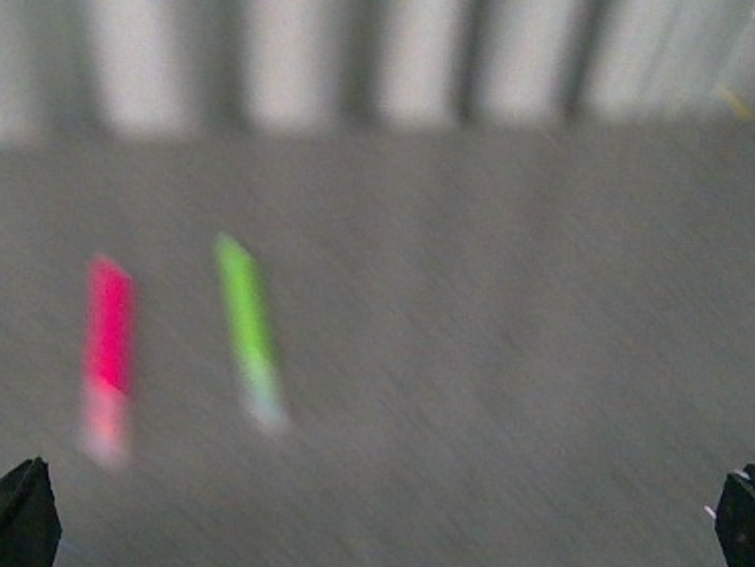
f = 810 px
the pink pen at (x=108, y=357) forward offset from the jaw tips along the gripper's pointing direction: 28 cm
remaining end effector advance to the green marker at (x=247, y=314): 32 cm
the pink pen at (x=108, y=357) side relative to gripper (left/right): left
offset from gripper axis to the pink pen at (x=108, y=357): left: 12 cm, down: 17 cm
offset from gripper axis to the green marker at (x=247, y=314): left: 4 cm, down: 17 cm
